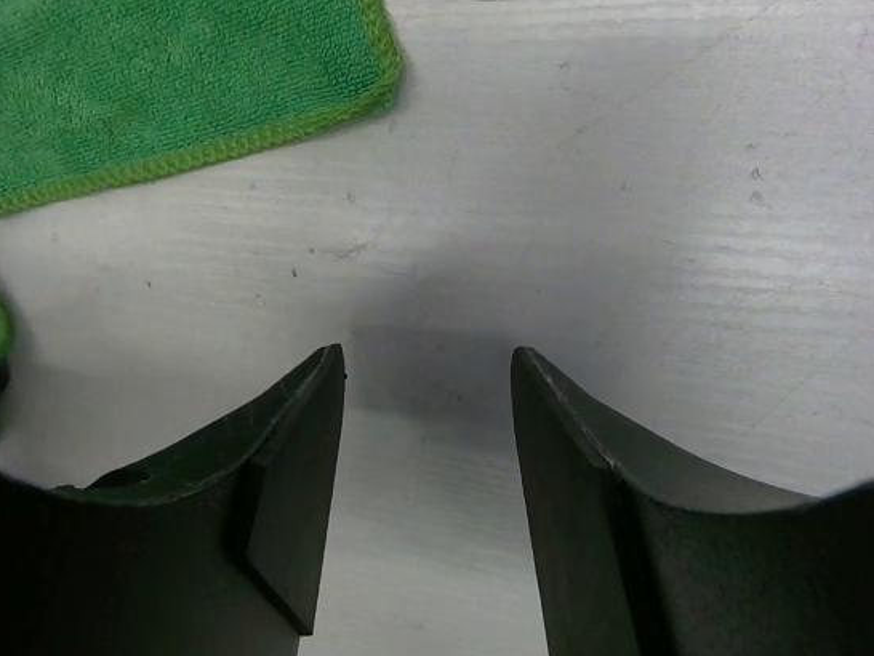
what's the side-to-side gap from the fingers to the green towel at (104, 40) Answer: 8 centimeters left
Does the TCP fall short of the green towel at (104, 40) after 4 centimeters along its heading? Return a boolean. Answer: true
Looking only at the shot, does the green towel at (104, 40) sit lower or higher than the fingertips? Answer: higher
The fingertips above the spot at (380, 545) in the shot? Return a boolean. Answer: true
